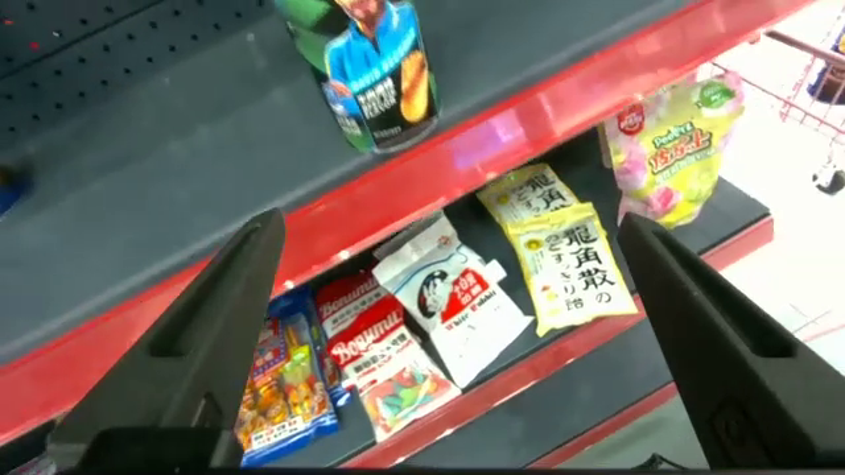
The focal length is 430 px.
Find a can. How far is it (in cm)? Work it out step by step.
Position in the image: (357, 37)
Endpoints: (319, 84), (421, 36)
Apparent span = √((421 - 319)² + (84 - 36)²) = 113 px
Real span ≈ 5.8 cm
Distance = focal length · real span / apparent span = 430 · 5.8 / 113 = 22.1 cm
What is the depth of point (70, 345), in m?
0.243
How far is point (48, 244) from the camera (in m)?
0.304
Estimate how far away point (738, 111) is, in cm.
52.8
